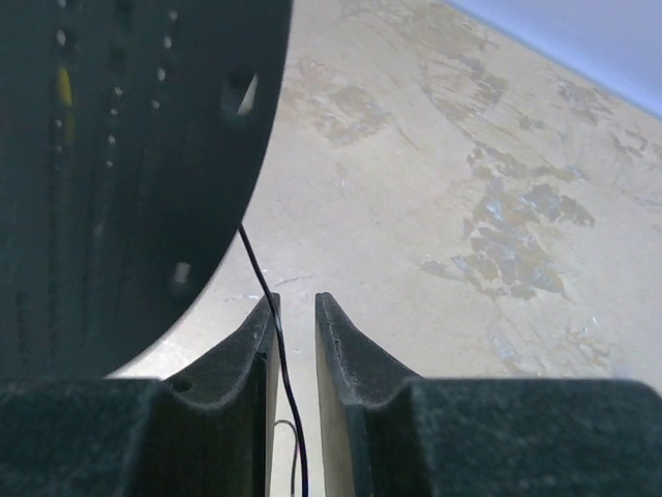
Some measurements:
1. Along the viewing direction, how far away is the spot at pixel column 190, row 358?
320 mm or so.
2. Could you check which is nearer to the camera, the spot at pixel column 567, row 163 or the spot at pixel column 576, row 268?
The spot at pixel column 576, row 268 is closest.
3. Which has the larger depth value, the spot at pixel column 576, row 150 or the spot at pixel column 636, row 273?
Looks like the spot at pixel column 576, row 150.
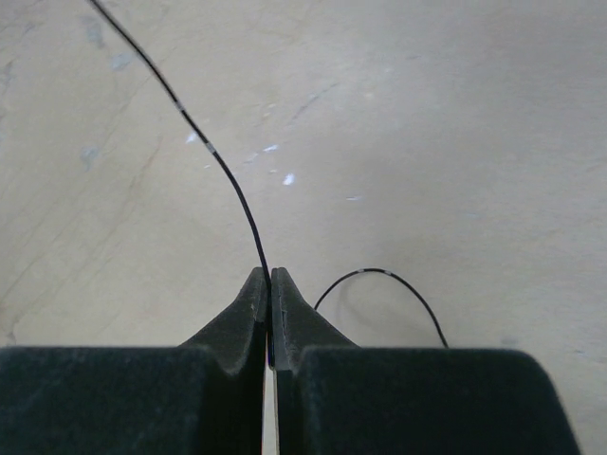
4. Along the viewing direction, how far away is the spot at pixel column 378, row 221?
208 mm or so.
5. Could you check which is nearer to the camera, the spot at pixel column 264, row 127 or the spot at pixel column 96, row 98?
The spot at pixel column 264, row 127 is closest.
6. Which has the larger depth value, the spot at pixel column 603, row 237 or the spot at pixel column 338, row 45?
Looks like the spot at pixel column 338, row 45.
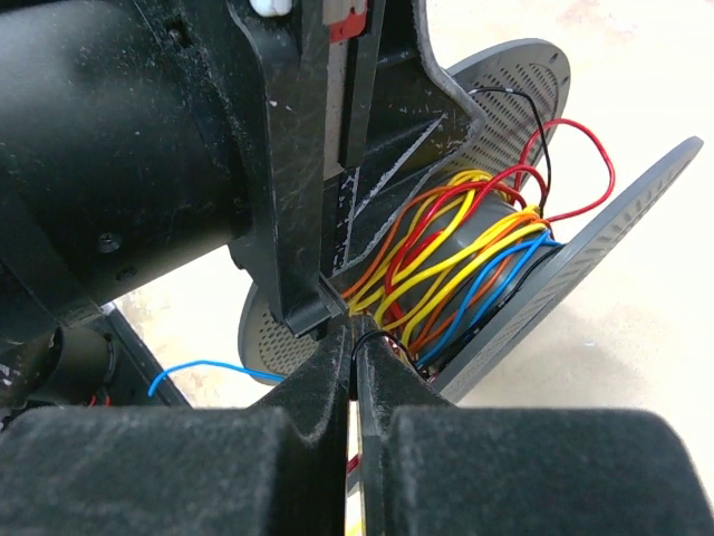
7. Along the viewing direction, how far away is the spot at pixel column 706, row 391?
299 mm or so.
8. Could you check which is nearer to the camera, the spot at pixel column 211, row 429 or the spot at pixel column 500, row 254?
The spot at pixel column 211, row 429 is closest.
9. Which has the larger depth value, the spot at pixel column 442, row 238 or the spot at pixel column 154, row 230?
Looks like the spot at pixel column 442, row 238.
